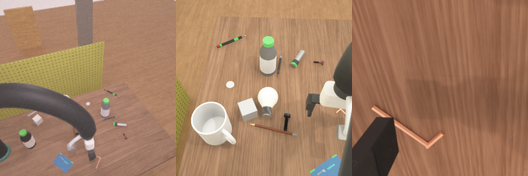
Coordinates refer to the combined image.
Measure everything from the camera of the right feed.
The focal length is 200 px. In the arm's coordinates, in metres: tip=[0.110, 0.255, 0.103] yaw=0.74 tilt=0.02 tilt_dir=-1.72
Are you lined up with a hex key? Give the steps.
Hex key: at (408, 130)
Spot straight below the gripper: (486, 97)
Gap right in the image ≈ -0.058 m
Gap up in the image ≈ -0.031 m
Image right, in the arm's axes = (cos(yaw), sin(yaw)) = (cos(0.74), sin(0.74)) = (0.738, 0.674)
Image up, in the arm's axes = (-sin(yaw), cos(yaw)) = (-0.674, 0.738)
Move = gap right · image right + gap up · image up = -0.058 · (0.738, 0.674) + (-0.031) · (-0.674, 0.738) = (-0.022, -0.062) m
New position = tip + move = (0.110, 0.255) + (-0.022, -0.062) = (0.088, 0.193) m
Distance to move = √((-0.022)² + (-0.062)²) = 0.066 m
Lined up (within 0.02 m)? 0.066 ≥ 0.02, so no
